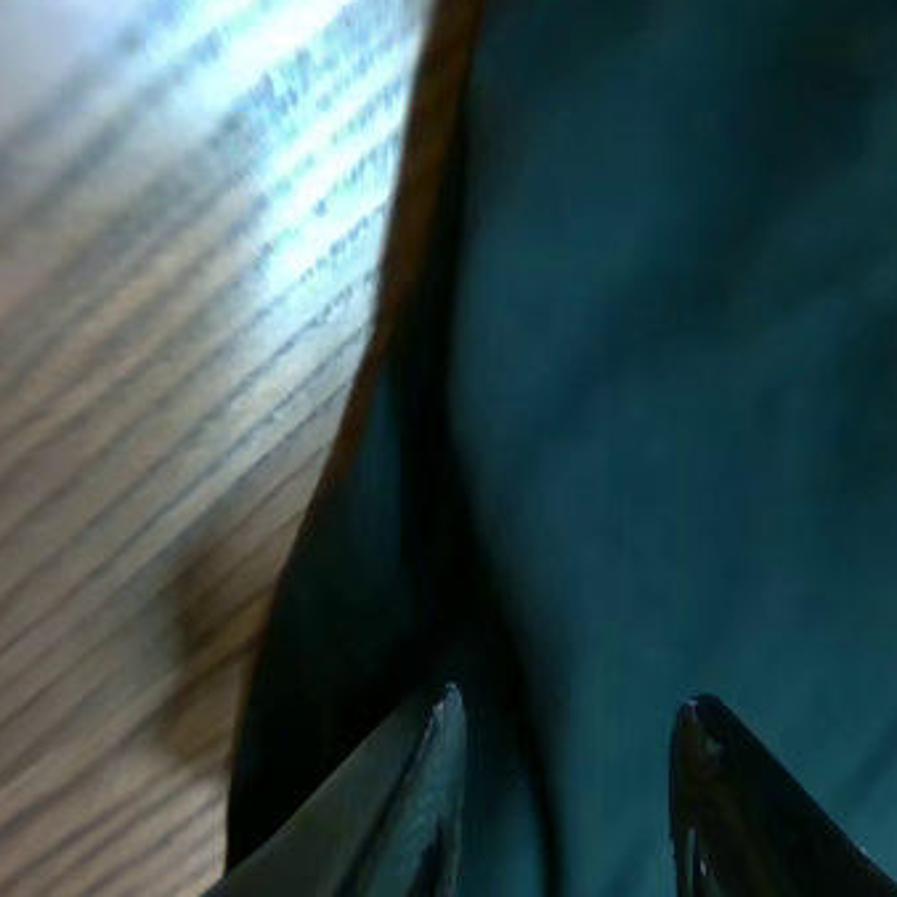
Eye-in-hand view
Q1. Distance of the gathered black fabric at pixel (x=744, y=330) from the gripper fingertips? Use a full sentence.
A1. The straight-line distance between the gripper tips and the gathered black fabric at pixel (x=744, y=330) is 129 millimetres.

